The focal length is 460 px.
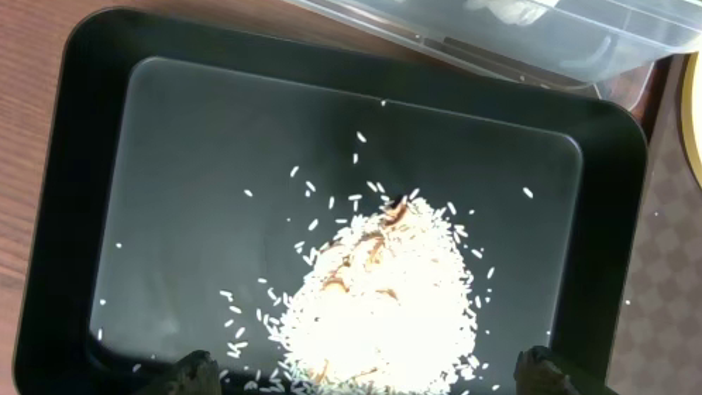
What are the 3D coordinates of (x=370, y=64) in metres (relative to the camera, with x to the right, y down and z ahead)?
(0.009, -0.063, 0.217)

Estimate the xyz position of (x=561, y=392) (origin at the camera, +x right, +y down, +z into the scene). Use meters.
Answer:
(0.035, 0.032, 0.074)

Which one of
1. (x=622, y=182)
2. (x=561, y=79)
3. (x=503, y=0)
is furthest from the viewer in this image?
(x=561, y=79)

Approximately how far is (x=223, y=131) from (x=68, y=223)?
0.085m

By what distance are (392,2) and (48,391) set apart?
24.9cm

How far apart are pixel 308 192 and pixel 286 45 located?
7.4cm

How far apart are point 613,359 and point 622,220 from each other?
0.281 ft

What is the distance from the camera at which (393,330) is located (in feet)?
0.800

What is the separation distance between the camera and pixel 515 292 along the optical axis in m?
0.248

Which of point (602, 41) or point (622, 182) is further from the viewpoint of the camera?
point (622, 182)

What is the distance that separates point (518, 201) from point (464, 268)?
1.87 inches

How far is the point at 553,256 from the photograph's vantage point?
249mm

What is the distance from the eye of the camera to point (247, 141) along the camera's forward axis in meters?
0.244

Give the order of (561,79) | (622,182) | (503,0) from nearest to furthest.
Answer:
(503,0)
(622,182)
(561,79)

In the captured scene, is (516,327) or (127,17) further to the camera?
(516,327)

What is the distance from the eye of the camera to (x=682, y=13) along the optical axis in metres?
0.151

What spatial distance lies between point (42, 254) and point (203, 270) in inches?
2.82

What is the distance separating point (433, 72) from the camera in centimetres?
21.8

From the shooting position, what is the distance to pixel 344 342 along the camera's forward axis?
0.798 feet

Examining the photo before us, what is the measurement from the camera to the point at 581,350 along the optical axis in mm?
232

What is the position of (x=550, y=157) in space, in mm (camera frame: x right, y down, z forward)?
(110, -22, 249)

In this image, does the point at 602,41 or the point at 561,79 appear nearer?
the point at 602,41

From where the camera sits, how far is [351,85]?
239mm
